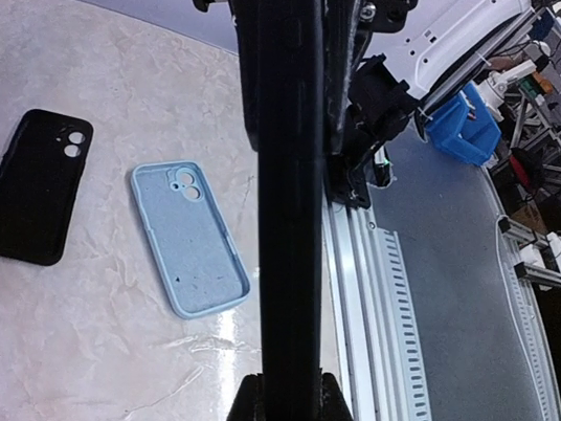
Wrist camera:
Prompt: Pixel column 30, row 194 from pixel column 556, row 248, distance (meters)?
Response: The distance is about 1.111 meters.

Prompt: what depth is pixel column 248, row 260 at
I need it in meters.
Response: The depth is 0.356 meters.

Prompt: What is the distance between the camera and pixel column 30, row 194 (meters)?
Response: It's roughly 0.264 meters from the lens.

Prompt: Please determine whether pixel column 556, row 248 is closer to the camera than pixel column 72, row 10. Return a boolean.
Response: False

